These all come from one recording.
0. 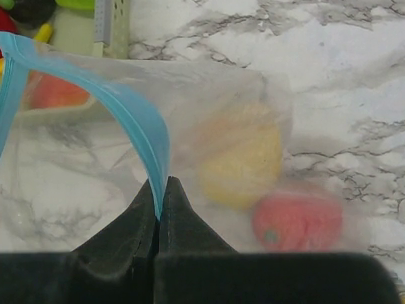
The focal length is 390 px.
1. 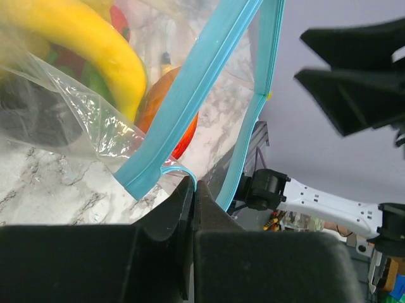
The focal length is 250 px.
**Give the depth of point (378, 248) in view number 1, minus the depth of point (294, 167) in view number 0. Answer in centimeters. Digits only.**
11.2

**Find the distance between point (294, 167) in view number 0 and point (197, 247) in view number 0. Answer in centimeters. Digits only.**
31.1

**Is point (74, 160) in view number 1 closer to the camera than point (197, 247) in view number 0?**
No

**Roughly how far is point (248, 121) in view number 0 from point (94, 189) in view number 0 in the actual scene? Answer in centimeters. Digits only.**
18.3

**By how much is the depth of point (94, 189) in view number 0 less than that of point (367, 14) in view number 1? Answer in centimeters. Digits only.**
13.2

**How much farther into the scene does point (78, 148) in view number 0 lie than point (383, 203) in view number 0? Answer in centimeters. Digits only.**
8.1

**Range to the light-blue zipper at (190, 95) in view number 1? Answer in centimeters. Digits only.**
9.9

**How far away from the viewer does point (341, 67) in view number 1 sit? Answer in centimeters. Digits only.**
26.3

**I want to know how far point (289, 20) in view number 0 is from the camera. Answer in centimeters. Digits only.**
40.0

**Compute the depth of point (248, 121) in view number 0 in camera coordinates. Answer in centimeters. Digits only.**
39.1

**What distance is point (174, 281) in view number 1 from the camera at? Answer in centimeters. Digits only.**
6.4

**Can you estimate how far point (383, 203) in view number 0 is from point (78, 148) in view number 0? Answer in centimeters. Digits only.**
31.4

